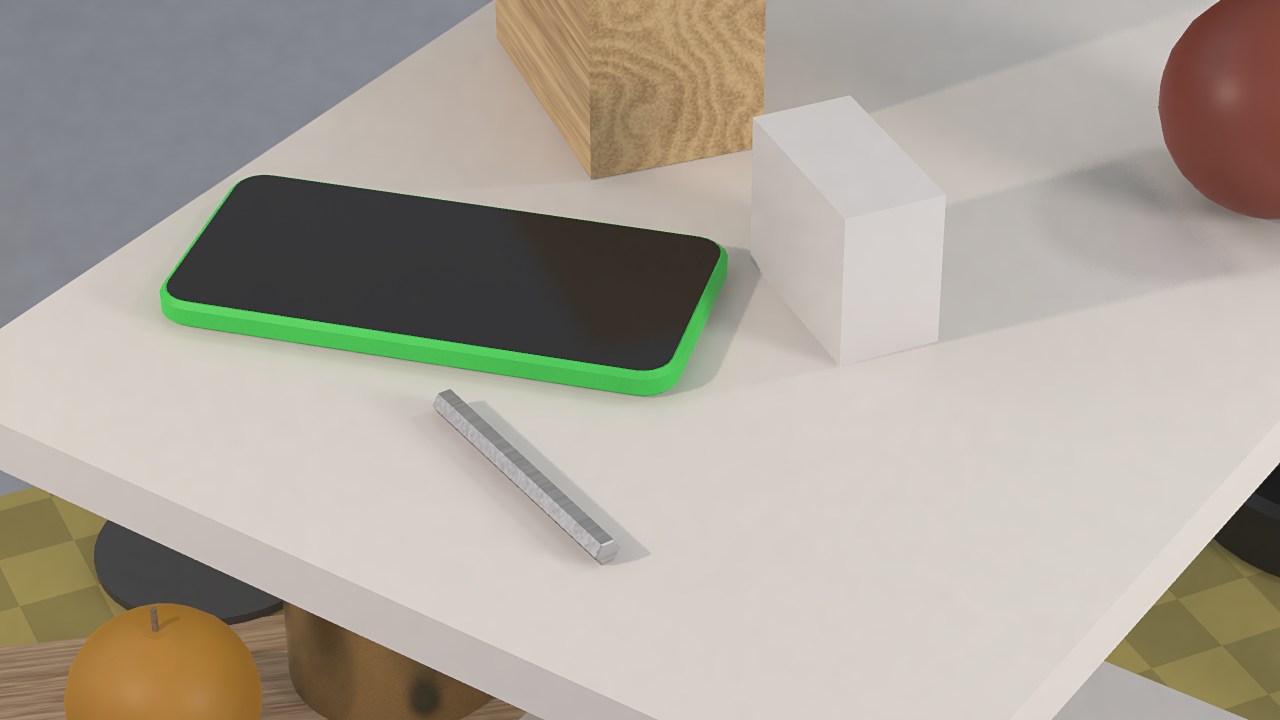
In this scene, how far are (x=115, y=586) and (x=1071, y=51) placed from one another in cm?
48.8

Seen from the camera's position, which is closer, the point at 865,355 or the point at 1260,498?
the point at 865,355

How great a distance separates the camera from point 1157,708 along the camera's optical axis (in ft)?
4.072

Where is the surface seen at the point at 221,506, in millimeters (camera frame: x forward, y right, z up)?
(844, -107, -37)

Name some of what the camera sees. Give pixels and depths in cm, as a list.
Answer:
- block (847,229): 86.9 cm
- phone (449,284): 91.3 cm

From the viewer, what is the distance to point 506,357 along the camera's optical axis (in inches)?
34.87

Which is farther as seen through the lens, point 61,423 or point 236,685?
point 236,685

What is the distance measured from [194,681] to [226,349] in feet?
1.039

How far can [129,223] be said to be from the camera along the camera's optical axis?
278.5 cm

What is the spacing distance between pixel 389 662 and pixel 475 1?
1919 mm

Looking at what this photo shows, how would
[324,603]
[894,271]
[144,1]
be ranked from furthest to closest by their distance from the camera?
[144,1], [894,271], [324,603]

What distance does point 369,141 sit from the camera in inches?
39.04

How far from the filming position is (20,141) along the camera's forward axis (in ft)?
9.502

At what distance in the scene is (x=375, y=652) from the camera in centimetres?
123.4

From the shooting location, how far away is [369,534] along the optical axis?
834mm

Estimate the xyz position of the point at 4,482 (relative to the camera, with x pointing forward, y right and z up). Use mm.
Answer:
(2488, -478, -92)

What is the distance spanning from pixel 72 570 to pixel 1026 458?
587mm

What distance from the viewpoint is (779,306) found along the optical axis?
91.8 centimetres
